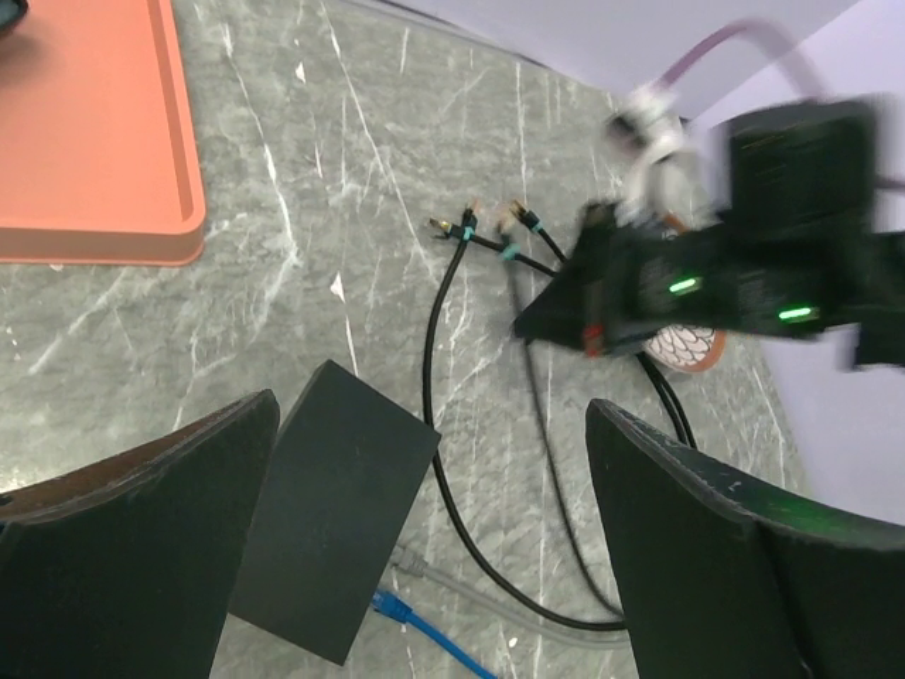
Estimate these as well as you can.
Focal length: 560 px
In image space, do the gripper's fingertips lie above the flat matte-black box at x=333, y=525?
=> Yes
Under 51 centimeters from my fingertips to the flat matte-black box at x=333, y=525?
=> Yes
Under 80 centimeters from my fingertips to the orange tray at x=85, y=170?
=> Yes
